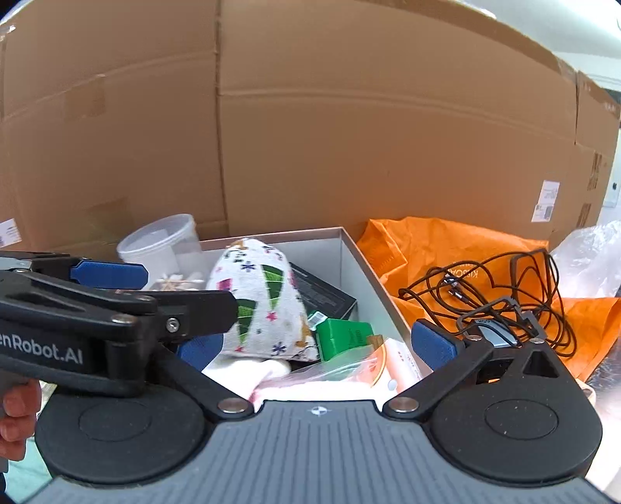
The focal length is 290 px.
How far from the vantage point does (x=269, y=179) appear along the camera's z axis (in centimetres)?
34.5

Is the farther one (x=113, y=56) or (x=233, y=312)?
(x=113, y=56)

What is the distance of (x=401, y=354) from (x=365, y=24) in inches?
14.29

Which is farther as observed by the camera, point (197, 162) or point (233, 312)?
point (197, 162)

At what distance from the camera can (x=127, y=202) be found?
310 mm

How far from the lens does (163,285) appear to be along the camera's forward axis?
0.269 meters

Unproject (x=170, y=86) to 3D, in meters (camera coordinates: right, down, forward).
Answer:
(-0.171, -0.188, 0.261)

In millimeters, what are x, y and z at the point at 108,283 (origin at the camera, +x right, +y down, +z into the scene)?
(-142, 22, 156)

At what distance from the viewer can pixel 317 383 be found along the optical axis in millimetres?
192

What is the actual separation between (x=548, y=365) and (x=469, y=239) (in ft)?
1.216

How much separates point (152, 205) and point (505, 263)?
0.506 metres

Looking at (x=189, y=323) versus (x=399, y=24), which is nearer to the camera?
(x=189, y=323)

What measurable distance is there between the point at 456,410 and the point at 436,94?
395 millimetres

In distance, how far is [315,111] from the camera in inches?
12.45

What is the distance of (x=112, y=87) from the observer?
0.236 m

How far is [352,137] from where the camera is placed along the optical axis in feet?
1.113

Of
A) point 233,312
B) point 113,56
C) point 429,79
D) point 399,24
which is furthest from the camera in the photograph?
point 429,79

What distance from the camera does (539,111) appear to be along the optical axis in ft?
1.209

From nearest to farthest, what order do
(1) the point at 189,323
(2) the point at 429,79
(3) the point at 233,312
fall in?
(1) the point at 189,323, (3) the point at 233,312, (2) the point at 429,79

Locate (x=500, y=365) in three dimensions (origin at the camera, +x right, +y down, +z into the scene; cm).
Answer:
(5.9, 3.7, 7.6)

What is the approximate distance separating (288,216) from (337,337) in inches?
6.99

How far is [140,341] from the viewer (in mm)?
63

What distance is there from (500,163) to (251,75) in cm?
40.1
